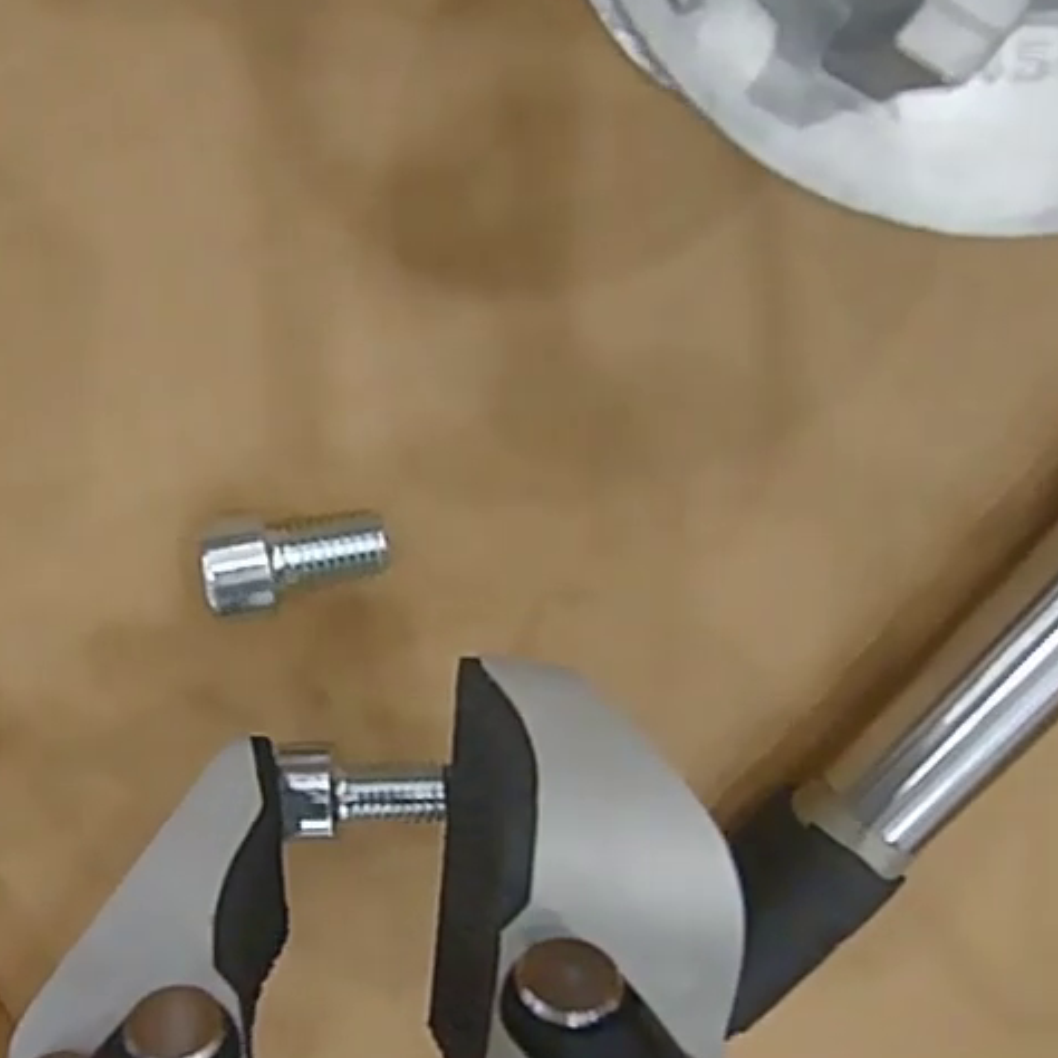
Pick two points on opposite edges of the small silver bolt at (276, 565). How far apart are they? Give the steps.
Physical size ≈ 2.2 cm
Edges: (199, 569), (388, 560)
Apparent size = √((388 - 199)² + (569 - 560)²) = 189 px
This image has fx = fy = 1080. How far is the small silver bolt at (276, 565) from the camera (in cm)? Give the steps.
Depth = focal length × physical size / apparent size = 1080 × 2.2 / 189 = 12.6 cm
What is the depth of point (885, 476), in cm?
12.5
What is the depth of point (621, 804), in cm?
9.9
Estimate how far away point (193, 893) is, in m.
0.10
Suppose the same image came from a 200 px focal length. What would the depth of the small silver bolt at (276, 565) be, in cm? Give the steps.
Depth = focal length × physical size / apparent size = 200 × 2.2 / 189 = 2.3 cm
